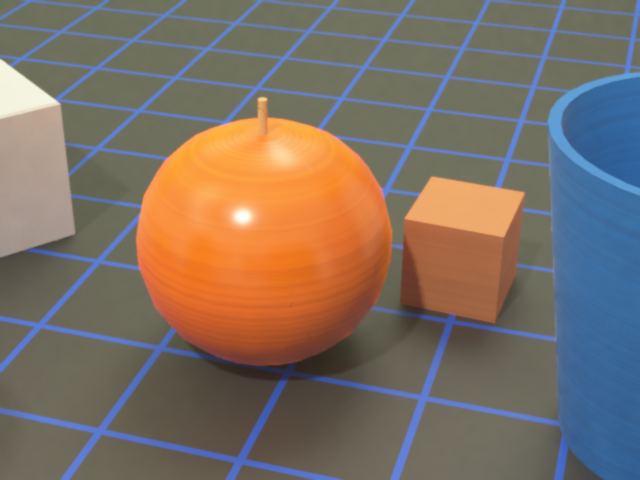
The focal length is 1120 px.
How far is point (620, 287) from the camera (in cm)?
25.1
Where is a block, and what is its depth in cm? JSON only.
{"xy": [461, 248], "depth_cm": 34.0}
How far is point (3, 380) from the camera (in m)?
0.321
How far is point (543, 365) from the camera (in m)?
0.330
